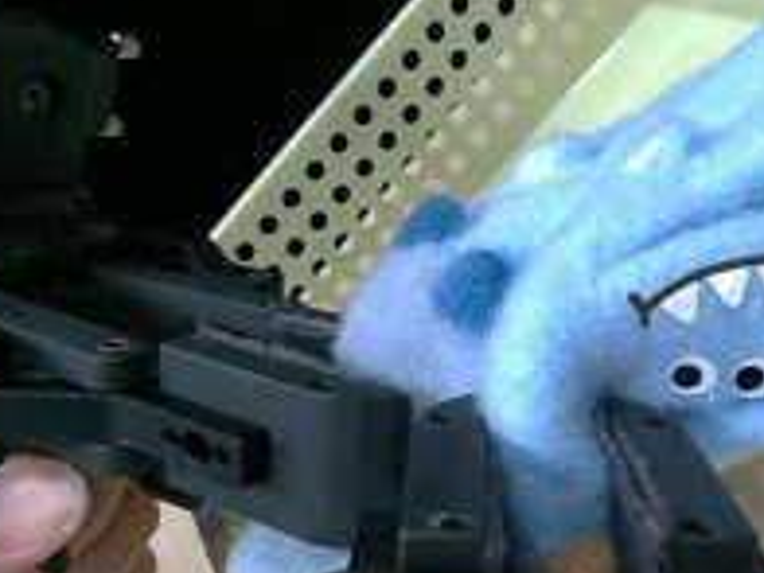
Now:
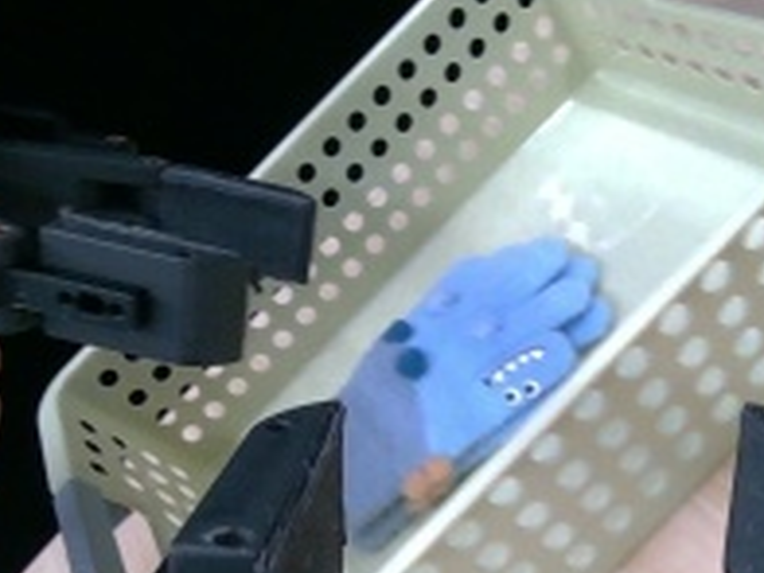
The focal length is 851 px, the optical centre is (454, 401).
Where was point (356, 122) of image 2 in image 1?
[434, 35]
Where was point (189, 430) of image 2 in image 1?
hidden
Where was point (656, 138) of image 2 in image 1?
[747, 27]
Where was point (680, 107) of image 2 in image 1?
out of view
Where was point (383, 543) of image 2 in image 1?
hidden
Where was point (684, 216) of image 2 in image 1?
out of view
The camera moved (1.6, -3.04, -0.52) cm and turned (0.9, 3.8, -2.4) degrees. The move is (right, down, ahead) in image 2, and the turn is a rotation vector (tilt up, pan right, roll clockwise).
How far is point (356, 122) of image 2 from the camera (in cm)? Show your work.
In image 1: (434, 35)
Lens distortion: small
With the camera's turn undone = (434, 35) rotated by (-0.9, -3.8, 2.4) degrees = (393, 48)
Parallax in y = 48 - 122 = -74 px
Pixels from centre = 48 - 401 = -353 px
Depth = (focal length · move down - pixels from centre · move ahead) / parallax = (851 · (-3.04) - (-353) · (-0.52)) / (-74) = (-2587.04 - 183.56) / (-74) = -2770.6 / (-74) = 37.4 cm
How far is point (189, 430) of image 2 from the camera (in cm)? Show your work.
In image 1: hidden, so can't triangulate
Depth by eye ≈ 38.4 cm
